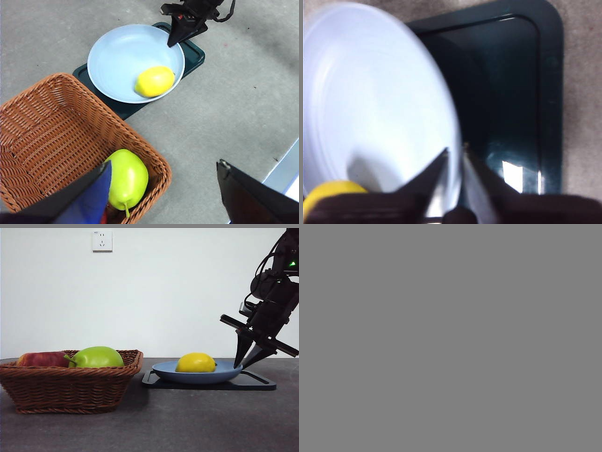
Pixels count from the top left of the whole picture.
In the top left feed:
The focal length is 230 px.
Prompt: In the picture from the camera on the wrist, what's the up/down difference between the black tray located at x=194, y=56 and the gripper's direction line?
Response: It's 2.7cm up.

Prompt: Relative to the gripper, is the black tray located at x=194, y=56 on the left?
Response: no

Prompt: Which is closer to the gripper's jaws: the large green stemmed fruit located at x=127, y=176, or the yellow lemon located at x=155, y=81?
Response: Closer one's the large green stemmed fruit.

Prompt: Is the tool tip left of the brown wicker basket located at x=46, y=137?
Response: no

Prompt: Is the black tray located at x=194, y=56 beyond where the jaws end up after a 20cm advance along their pointing direction?
Response: yes

Prompt: Is the brown wicker basket located at x=46, y=137 still farther away than 20cm along the line the tool tip is pointing?
Response: yes

